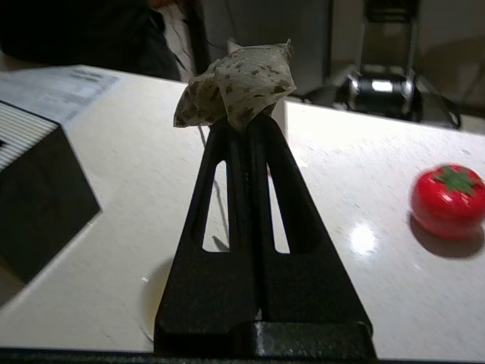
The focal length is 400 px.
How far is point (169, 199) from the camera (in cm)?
55.1
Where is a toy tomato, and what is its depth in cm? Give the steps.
Position in the image: (450, 190)
Endpoints: (437, 235), (464, 167)
Apparent size = √((464 − 437)² + (235 − 167)²) = 73 px
Actual size ≈ 7.6 cm
Depth = focal length × actual size / apparent size = 400 × 7.6 / 73 = 41.6 cm
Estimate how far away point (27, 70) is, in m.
0.907
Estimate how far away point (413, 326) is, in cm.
37.3
